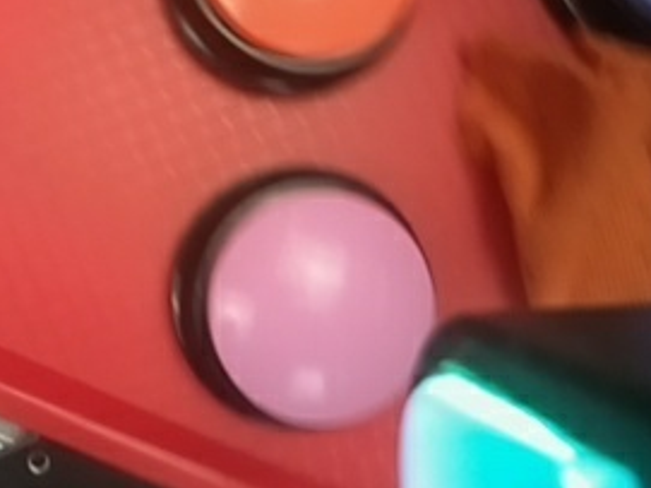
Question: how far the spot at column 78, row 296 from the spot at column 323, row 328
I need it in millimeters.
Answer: 78 millimeters

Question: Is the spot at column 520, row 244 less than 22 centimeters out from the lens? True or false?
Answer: False

